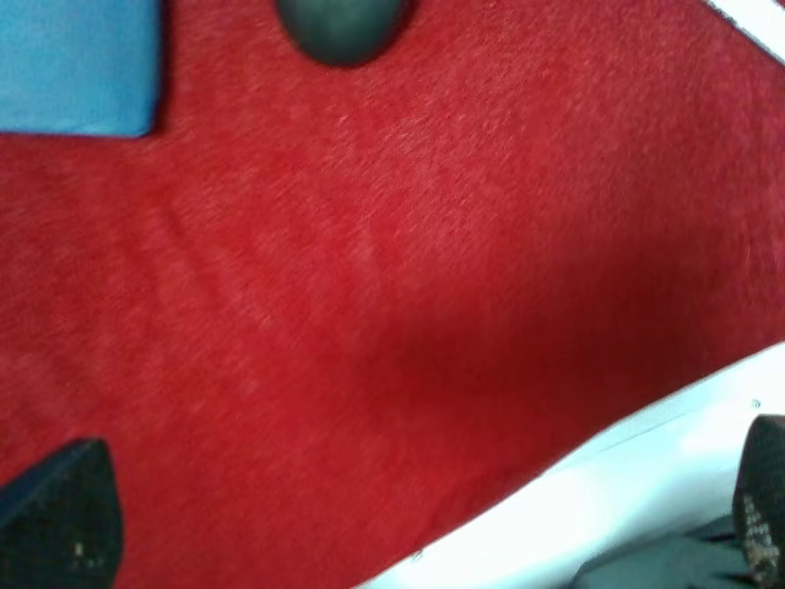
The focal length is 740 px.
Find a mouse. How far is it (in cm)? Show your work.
Position in the image: (341, 33)
Edge pixels: (288, 33), (395, 33)
Apparent size = 395 - 288 = 107 px
Real size ≈ 4.0 cm
Depth = focal length × real size / apparent size = 740 × 4.0 / 107 = 27.7 cm
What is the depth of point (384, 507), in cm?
32.4
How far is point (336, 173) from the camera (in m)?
0.29
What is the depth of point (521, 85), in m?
0.31
